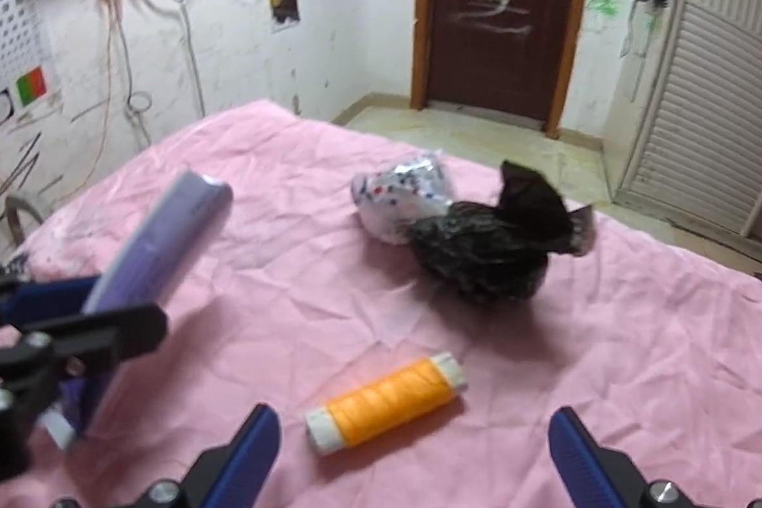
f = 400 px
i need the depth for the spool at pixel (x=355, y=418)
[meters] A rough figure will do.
About 0.12 m.
